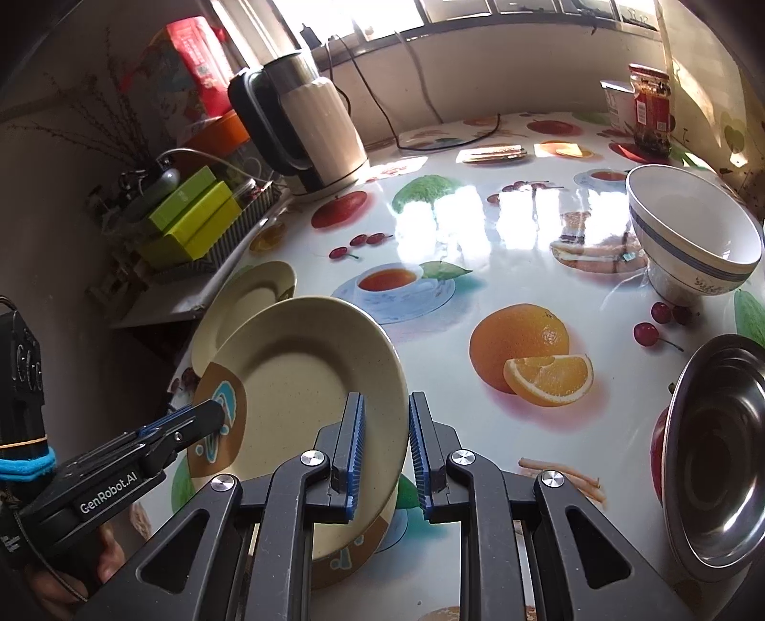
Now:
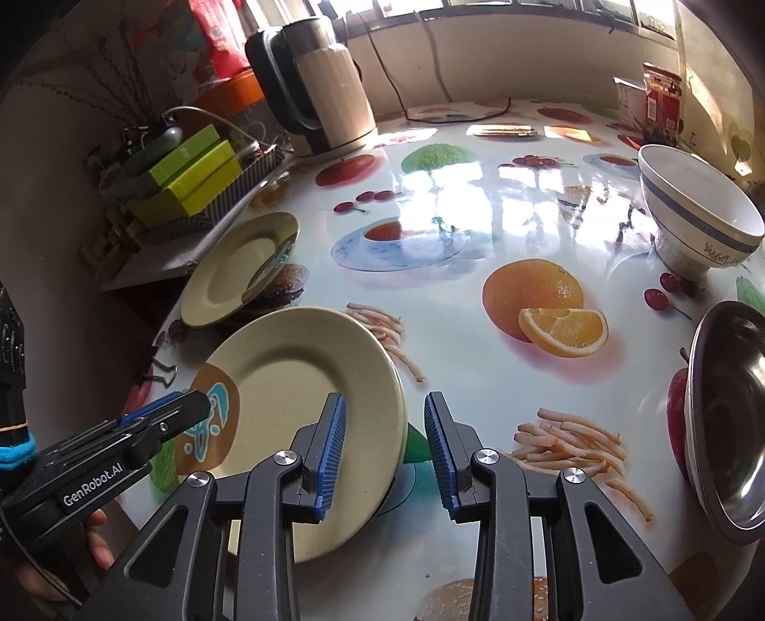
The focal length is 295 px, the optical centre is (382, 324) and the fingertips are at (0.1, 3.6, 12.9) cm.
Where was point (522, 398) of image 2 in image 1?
[504, 449]
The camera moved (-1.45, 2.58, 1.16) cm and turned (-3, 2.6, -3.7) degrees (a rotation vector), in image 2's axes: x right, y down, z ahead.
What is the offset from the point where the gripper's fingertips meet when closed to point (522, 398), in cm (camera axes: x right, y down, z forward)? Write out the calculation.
Match in image 1: (504, 449)
Lens distortion: noticeable, but triangulation still works here
Without the rotation = (504, 449) rotated by (3, -2.6, 3.7) degrees = (479, 436)
Parallax in x = 479 − 522 = -43 px
Pixels from centre = 479 − 382 = 97 px
Depth = (focal length × move right − pixels from centre × move ahead) / parallax = (295 × (-1.45) − 97 × 1.16) / (-43) = (-427.75 − 112.52) / (-43) = -540.27 / (-43) = 12.6 cm
Right of the camera ≈ 6.7 cm
Down from the camera ≈ 3.5 cm
Offset = (right, down, depth) − fingertips = (6.7, 3.5, 12.6) − (0.1, 3.6, 12.9) = (6.6, -0.1, -0.3) cm
Between the fingers? no
